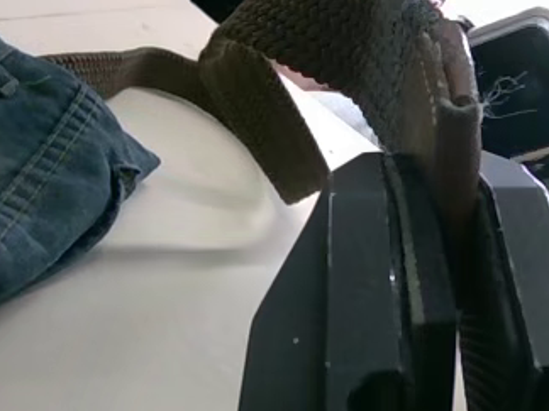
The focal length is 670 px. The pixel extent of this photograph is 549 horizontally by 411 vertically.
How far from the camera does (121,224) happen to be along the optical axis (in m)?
0.33

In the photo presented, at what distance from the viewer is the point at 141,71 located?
1.514ft

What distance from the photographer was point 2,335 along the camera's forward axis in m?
0.24

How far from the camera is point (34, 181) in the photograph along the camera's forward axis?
0.28 meters

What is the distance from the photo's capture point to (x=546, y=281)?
0.06 m

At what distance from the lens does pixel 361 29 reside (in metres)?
0.10

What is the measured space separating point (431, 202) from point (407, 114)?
16 mm

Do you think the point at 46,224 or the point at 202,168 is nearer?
the point at 46,224

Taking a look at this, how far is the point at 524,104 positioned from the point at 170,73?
0.32m

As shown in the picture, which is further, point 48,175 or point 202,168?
point 202,168

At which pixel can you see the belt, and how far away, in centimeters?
(332,2), 10.4 centimeters

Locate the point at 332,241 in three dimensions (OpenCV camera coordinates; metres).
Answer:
(0.006, 0.004, 0.068)

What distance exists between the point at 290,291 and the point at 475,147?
2.6 centimetres

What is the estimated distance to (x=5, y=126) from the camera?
301 mm

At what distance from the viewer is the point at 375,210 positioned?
70 millimetres

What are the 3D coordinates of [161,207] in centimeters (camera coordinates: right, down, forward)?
(-5.8, 0.0, 36.1)
